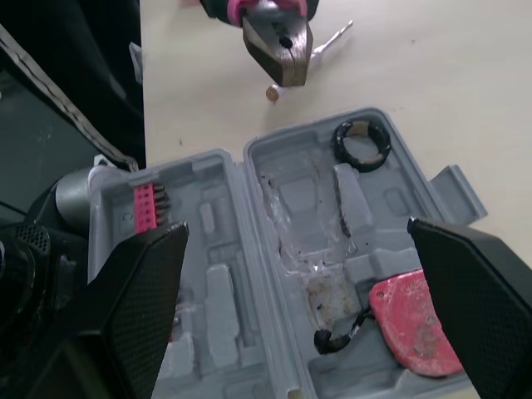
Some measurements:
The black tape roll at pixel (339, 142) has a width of 46 millimeters.
